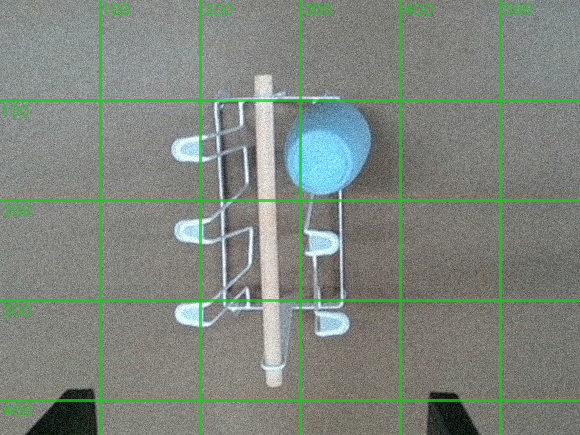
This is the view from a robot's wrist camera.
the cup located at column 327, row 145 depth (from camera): 0.439 m
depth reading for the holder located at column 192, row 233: 0.469 m
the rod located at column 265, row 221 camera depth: 0.439 m
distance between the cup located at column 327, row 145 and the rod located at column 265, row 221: 0.077 m
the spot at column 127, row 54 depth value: 0.595 m
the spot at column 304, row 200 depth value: 0.612 m
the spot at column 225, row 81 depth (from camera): 0.595 m
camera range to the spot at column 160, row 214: 0.626 m
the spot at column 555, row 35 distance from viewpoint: 0.568 m
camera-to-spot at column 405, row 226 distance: 0.613 m
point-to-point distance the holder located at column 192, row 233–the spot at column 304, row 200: 0.176 m
